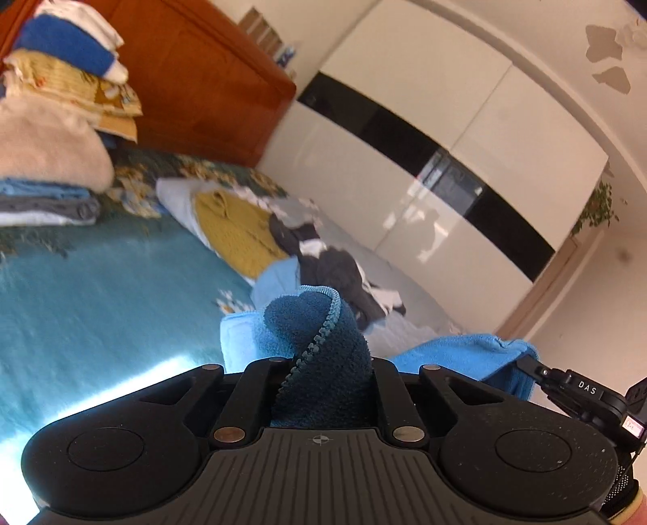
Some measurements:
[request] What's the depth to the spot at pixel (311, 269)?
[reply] Depth: 26.5 inches.
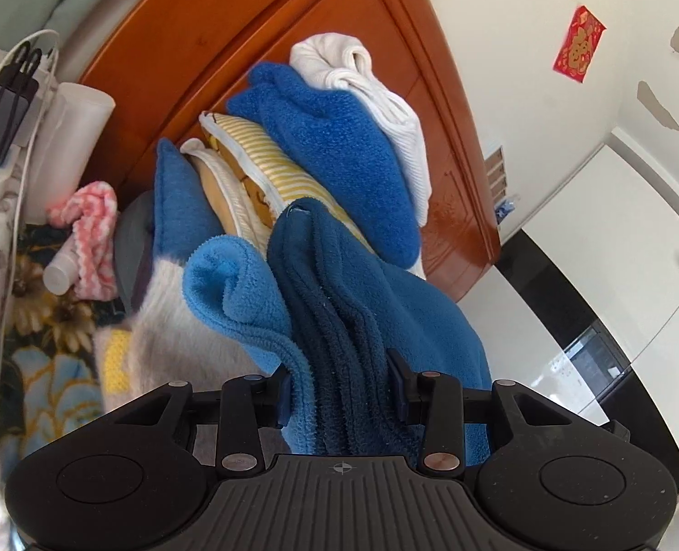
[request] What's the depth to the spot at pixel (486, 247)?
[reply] Depth: 55.7 inches.
